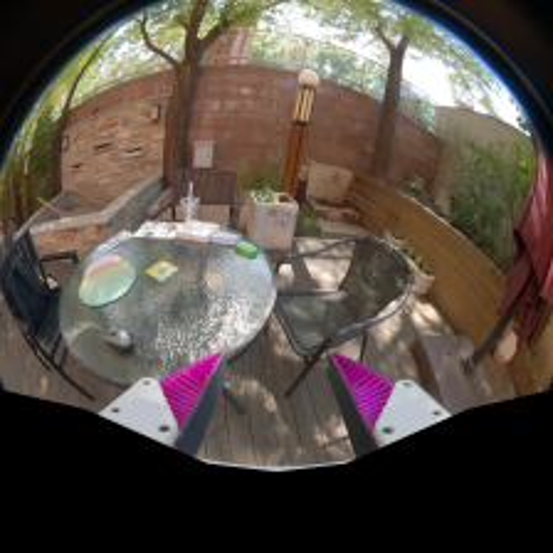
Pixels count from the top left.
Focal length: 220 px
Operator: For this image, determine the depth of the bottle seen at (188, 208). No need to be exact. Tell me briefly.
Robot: About 0.9 metres.
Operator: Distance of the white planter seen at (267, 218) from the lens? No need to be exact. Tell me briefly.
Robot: About 2.1 metres.
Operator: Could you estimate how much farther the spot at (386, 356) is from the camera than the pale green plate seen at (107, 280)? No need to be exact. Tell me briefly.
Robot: Around 0.8 metres deeper.
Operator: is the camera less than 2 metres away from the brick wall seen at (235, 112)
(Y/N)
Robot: N.
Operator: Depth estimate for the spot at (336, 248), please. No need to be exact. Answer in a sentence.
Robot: The spot at (336, 248) sits about 2.6 metres away.
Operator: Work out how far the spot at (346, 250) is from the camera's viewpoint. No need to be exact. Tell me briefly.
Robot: Close to 2.6 metres.
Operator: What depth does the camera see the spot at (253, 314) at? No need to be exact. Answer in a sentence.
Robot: It's roughly 0.6 metres from the lens.
